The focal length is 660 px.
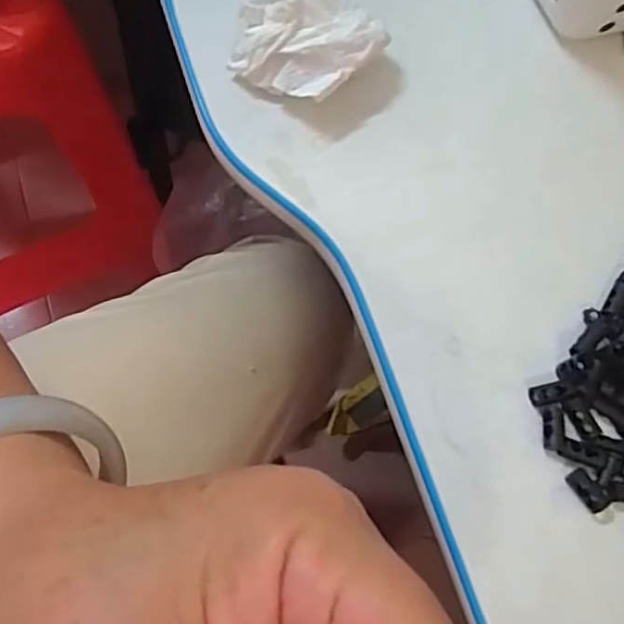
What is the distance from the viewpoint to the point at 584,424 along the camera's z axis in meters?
0.29

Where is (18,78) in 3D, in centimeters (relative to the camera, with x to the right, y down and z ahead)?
(-25.0, -19.8, 55.8)

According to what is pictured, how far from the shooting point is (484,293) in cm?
31.4

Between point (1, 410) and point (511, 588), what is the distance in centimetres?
20.6

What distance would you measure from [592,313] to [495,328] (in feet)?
0.15

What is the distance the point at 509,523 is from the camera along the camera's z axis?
27.6cm

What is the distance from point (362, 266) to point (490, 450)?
10.0 centimetres

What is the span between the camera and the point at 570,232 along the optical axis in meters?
0.33

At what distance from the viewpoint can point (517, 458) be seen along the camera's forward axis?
0.935 feet

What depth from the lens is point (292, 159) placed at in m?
0.32

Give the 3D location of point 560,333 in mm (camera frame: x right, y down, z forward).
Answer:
(113, 11, 307)

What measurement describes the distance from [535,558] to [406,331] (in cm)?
10.8

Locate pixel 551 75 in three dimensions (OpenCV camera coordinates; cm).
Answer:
(12.6, -12.5, 36.1)

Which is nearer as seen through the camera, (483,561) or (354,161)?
(483,561)

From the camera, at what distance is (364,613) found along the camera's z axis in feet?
0.38

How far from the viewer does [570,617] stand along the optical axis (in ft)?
0.87

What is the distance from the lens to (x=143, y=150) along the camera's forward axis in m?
0.90

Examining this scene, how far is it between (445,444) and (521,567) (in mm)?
57

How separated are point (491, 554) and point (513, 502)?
2.4cm
